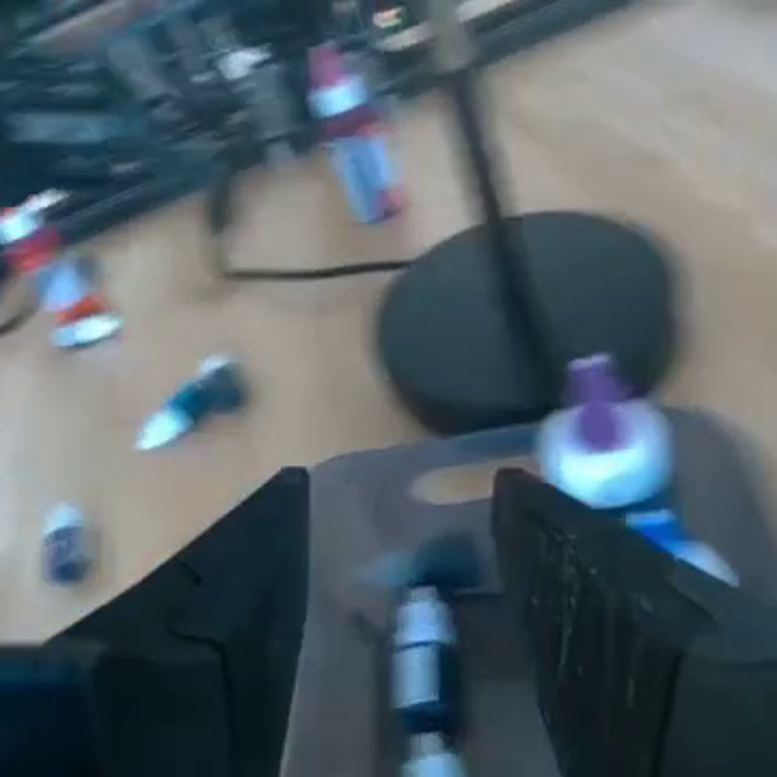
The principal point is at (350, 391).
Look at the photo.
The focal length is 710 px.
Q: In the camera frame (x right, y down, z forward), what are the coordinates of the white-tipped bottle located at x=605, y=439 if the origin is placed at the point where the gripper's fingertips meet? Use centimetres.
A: (5.2, -0.6, 6.3)
